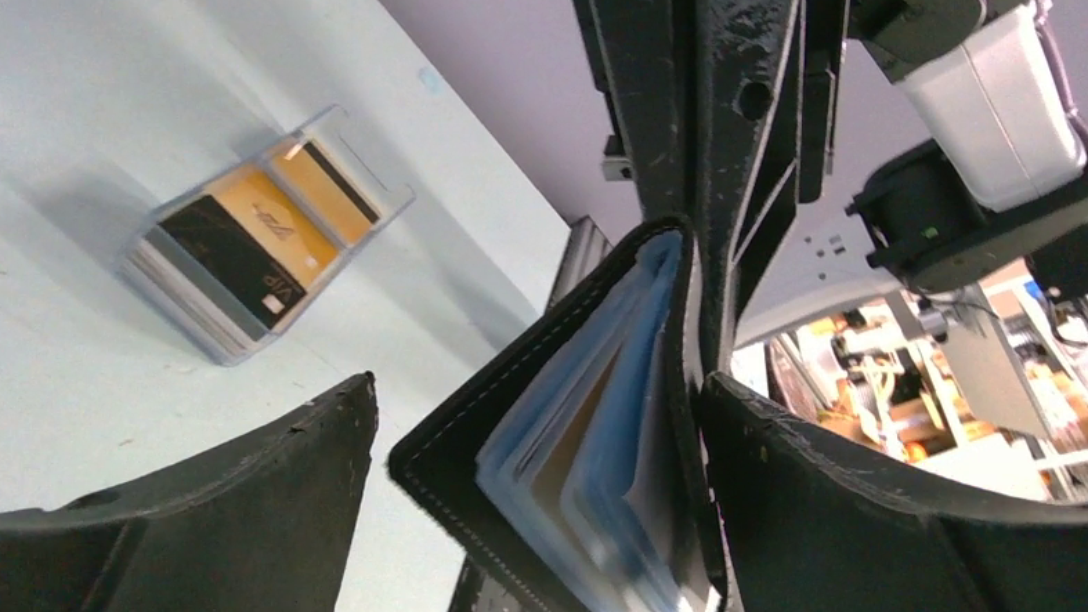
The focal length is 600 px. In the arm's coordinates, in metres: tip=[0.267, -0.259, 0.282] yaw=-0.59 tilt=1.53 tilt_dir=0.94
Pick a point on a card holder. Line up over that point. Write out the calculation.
Card holder: at (433, 456)
Where the gripper would land: (535, 384)
Error right in the image ≈ -0.028 m
Error up in the image ≈ -0.027 m
Image right, in the arm's axes = (cos(yaw), sin(yaw)) = (cos(-0.59), sin(-0.59)) = (0.831, -0.556)
Image up, in the arm's axes = (-sin(yaw), cos(yaw)) = (0.556, 0.831)
Move = error right · image right + error up · image up = -0.028 · (0.831, -0.556) + (-0.027) · (0.556, 0.831) = (-0.038, -0.007) m
New position = tip + move = (0.267, -0.259) + (-0.038, -0.007) = (0.229, -0.266) m
Distance to move = √((-0.038)² + (-0.007)²) = 0.039 m
Lined up before the move (within 0.02 m)? 0.039 ≥ 0.02, so no
